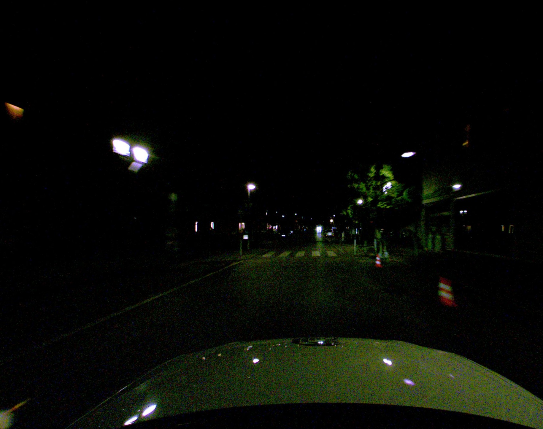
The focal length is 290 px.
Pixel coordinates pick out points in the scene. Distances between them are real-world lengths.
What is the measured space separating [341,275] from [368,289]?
7.80ft

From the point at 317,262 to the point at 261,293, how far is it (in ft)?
22.8

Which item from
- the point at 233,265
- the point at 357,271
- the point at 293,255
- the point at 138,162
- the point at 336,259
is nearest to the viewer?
the point at 357,271

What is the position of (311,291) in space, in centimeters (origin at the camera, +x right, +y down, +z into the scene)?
(98, 191, 707)

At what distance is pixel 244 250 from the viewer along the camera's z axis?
22638 millimetres

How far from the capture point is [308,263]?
1269cm

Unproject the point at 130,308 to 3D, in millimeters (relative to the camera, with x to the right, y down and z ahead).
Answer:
(-2843, 1887, 6220)

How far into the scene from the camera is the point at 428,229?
1735 centimetres

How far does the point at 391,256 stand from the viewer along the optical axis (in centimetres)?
1458

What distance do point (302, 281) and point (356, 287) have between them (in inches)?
70.4

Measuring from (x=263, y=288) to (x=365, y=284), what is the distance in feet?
9.22

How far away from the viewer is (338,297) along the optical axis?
6.38 meters

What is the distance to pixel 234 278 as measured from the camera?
961 cm

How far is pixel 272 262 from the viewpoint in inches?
554

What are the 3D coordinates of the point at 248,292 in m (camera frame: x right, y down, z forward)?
(-0.58, 1.93, 7.32)

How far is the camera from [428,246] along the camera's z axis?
58.4 feet

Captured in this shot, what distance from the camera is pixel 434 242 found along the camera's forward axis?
58.7ft

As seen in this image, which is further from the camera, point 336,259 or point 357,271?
point 336,259

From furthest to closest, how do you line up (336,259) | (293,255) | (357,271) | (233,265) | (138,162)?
(293,255), (336,259), (233,265), (138,162), (357,271)

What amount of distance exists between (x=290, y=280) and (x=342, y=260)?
18.5ft

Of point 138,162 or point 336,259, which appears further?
point 336,259

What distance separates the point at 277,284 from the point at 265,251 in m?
12.8

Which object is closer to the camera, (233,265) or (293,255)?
(233,265)
